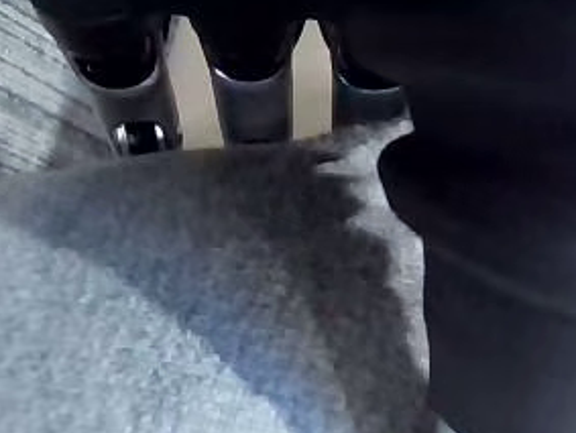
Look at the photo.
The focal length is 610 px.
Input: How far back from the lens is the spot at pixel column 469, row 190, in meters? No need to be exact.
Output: 0.06 m.
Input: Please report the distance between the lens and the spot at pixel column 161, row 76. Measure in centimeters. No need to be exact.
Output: 13 cm.
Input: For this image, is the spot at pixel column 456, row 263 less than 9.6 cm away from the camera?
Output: Yes.
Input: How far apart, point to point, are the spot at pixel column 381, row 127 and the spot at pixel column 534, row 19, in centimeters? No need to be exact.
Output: 7 cm.
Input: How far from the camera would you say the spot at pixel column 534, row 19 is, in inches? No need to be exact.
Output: 2 in.
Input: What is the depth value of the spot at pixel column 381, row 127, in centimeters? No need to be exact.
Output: 12 cm.
